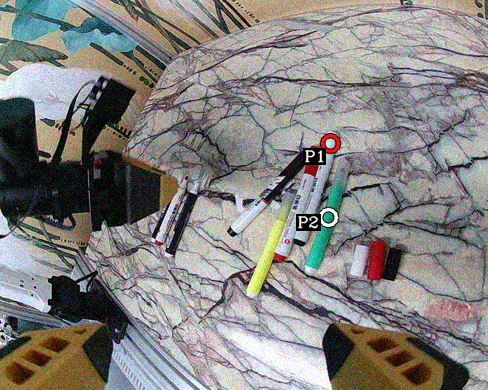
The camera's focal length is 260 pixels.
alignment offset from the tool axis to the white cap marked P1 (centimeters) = right: 13, up: 1
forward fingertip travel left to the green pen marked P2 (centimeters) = 16
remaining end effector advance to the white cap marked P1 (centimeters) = 22
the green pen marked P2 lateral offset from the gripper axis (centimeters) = right: 11
